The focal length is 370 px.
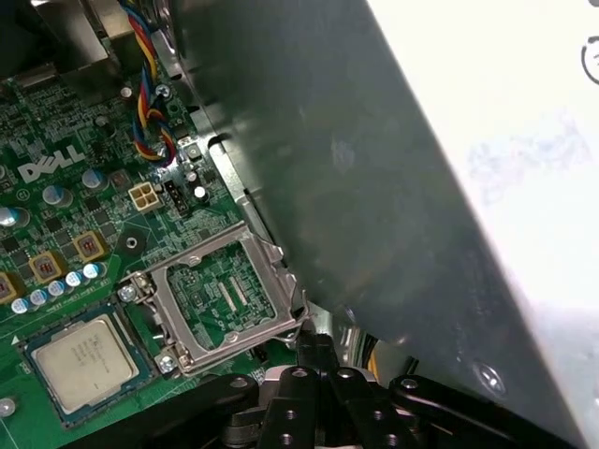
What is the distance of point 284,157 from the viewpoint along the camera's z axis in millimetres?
100

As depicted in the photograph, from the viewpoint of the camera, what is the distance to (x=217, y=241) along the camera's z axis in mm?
174

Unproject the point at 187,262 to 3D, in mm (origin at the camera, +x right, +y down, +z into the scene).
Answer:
(-51, 14, 171)

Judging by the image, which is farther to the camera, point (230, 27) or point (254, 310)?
point (254, 310)

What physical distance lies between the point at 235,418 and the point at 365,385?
3.8cm

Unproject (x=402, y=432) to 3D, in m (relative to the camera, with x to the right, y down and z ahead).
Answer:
(0.023, 0.043, 0.079)

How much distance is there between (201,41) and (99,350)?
129 mm

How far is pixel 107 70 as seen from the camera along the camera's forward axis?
0.492ft

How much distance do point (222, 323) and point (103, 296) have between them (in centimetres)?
5.3

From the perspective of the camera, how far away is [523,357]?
0.152ft

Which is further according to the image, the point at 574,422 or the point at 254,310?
the point at 254,310

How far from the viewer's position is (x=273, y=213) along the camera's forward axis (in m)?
0.152

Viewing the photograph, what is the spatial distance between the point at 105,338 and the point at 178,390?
0.131 feet

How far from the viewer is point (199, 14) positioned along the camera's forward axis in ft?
0.347

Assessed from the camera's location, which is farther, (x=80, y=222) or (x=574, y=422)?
(x=80, y=222)

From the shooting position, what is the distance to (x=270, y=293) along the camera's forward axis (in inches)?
6.99

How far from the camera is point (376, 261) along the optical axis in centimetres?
7.6

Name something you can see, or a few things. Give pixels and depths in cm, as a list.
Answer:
- cpu (82,359): 15.4 cm
